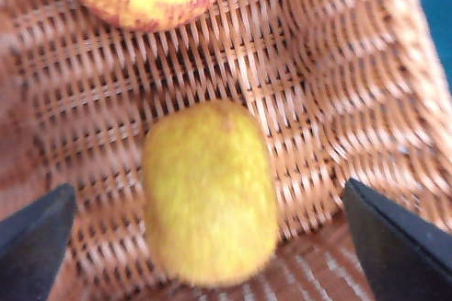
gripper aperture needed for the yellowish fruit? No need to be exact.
5 centimetres.

